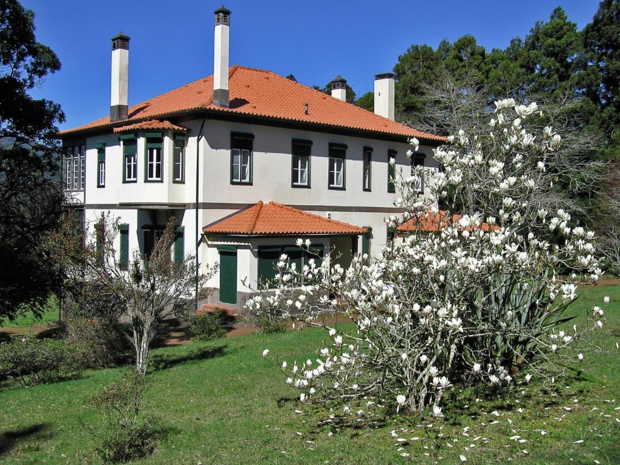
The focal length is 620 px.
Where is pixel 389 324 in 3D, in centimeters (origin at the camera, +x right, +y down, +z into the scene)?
(93, 108, 725)

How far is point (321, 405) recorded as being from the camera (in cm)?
893

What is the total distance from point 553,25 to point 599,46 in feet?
11.6

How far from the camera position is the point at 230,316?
2111 centimetres

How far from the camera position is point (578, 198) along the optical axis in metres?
34.3

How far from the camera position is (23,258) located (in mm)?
19188

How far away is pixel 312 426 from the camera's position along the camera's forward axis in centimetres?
798

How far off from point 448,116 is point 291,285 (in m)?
30.3

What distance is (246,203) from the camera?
23094mm

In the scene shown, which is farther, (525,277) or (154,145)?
(154,145)

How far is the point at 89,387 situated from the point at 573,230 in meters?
9.00

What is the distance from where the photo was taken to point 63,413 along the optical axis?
10.1 m

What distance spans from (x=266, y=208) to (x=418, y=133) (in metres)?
9.50

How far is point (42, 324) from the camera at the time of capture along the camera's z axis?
26.4 m

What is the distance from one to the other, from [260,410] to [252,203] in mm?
14764

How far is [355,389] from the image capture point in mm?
7320

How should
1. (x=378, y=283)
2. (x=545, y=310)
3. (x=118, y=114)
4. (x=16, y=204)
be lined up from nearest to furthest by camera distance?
(x=378, y=283)
(x=545, y=310)
(x=16, y=204)
(x=118, y=114)

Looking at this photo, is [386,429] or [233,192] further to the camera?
[233,192]

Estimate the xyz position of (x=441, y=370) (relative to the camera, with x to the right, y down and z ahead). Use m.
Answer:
(1.66, 1.75, 7.84)

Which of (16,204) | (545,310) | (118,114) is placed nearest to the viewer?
(545,310)

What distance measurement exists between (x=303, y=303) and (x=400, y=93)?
3865 cm

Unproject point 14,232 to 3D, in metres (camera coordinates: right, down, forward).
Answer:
(-9.63, 0.01, 20.20)

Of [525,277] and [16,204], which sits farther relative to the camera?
[16,204]
